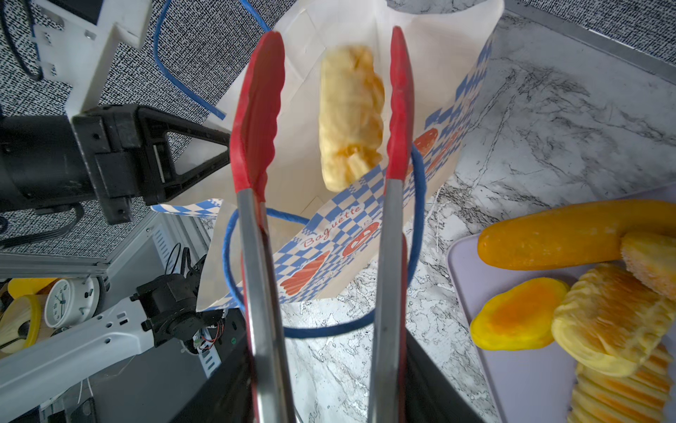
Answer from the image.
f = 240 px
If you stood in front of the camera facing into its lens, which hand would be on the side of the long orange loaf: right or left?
left

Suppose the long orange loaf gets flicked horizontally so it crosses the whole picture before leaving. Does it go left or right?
left

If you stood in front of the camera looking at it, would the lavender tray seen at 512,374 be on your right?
no

